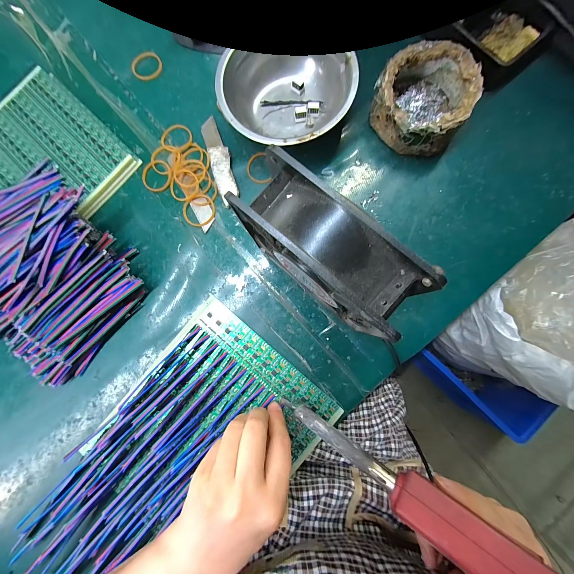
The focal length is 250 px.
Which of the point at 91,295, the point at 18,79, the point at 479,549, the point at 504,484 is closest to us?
the point at 479,549

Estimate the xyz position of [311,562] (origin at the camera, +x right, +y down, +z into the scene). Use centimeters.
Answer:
(1.9, 21.2, 19.1)

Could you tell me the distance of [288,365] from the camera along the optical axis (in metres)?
0.235

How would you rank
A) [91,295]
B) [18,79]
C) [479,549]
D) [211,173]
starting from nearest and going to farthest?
1. [479,549]
2. [91,295]
3. [211,173]
4. [18,79]

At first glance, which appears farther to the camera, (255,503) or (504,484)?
(504,484)

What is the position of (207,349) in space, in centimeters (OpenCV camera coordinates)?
(-7.8, 6.2, 24.4)

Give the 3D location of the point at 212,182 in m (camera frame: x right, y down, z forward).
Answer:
(-0.078, -0.109, 0.261)

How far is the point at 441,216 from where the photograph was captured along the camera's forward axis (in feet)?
0.794

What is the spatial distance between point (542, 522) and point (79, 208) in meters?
1.562

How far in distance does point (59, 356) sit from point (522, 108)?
1.662 feet

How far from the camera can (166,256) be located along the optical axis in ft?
0.839

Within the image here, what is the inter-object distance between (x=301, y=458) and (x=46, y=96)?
465 millimetres

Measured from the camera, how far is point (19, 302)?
0.222 metres

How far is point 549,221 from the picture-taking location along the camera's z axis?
23.0 centimetres

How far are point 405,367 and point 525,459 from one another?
530 mm

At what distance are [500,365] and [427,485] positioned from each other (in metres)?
0.530

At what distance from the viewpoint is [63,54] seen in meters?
0.293

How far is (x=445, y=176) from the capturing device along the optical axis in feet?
0.807

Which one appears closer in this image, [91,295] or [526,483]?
[91,295]

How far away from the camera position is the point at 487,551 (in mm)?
134

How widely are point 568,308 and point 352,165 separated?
1.838 ft

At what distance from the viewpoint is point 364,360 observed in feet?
0.763

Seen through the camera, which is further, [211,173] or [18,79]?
[18,79]
